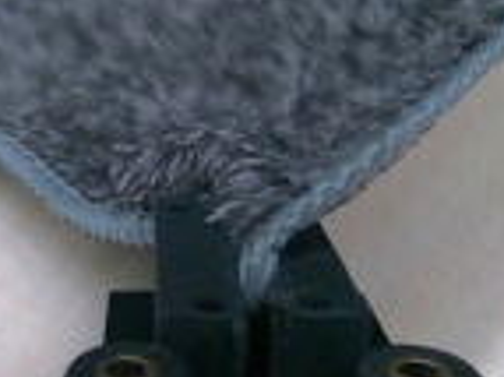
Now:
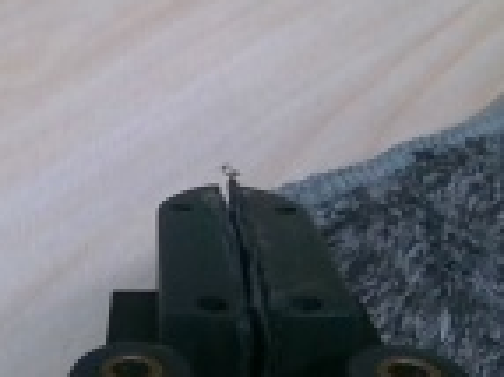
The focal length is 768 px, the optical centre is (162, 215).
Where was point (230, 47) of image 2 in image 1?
out of view
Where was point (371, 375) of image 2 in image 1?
on the gripper
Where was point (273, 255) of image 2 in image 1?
on the gripper
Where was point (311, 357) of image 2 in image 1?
on the gripper
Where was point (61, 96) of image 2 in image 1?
out of view
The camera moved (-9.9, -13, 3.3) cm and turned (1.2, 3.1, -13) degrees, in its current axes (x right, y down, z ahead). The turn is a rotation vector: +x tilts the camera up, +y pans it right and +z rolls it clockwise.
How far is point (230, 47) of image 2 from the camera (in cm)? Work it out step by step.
Match in image 1: out of view, so can't triangulate
Estimated depth ~ 18.5 cm
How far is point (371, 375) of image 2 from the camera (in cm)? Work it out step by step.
Match in image 1: it moves with the camera, so can't triangulate
Estimated depth ~ 7.6 cm
